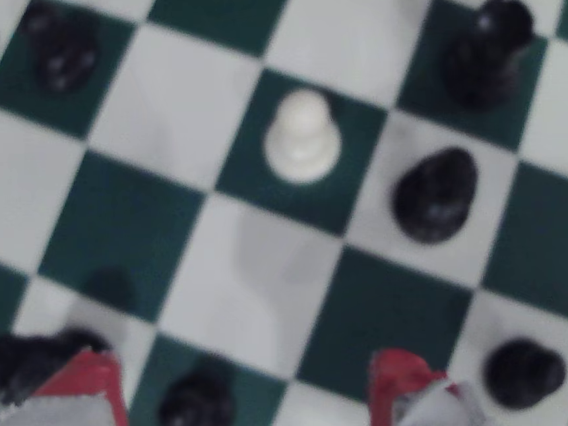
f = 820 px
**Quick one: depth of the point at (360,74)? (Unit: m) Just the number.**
0.218

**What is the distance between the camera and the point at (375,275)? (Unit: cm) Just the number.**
20.9

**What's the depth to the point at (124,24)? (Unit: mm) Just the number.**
223

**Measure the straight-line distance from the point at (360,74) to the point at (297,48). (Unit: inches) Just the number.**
0.7

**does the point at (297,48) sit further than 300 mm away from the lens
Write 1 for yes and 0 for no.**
0

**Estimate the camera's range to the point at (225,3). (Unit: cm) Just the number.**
22.3

